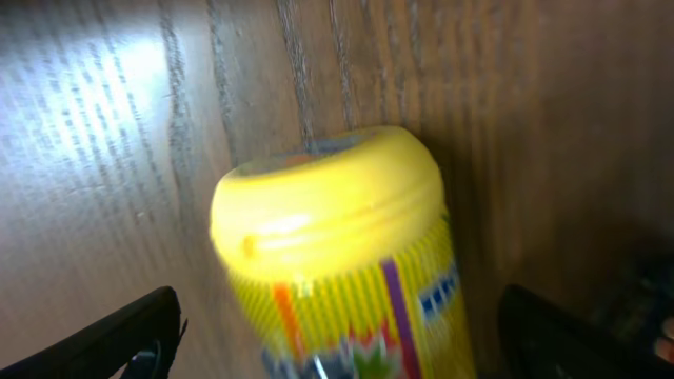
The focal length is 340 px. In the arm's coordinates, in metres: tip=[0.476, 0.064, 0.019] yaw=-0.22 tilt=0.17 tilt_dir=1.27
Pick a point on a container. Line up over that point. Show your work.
Container: pixel (331, 217)
Where the gripper would land: (332, 260)
Error right in the image ~ -0.001 m
Error up in the image ~ 0.037 m
Image right, in the arm's axes = (cos(yaw), sin(yaw)) = (cos(-0.22), sin(-0.22)) = (0.976, -0.218)
Image up, in the arm's axes = (-sin(yaw), cos(yaw)) = (0.218, 0.976)
Move = error right * image right + error up * image up = -0.001 * (0.976, -0.218) + 0.037 * (0.218, 0.976) = (0.007, 0.036) m
New position = tip + move = (0.476, 0.064) + (0.007, 0.036) = (0.483, 0.100) m
Length of the move = sqrt(0.007**2 + 0.036**2) = 0.037 m
Lined up already (within 0.02 m)? 0.037 >= 0.02, so no
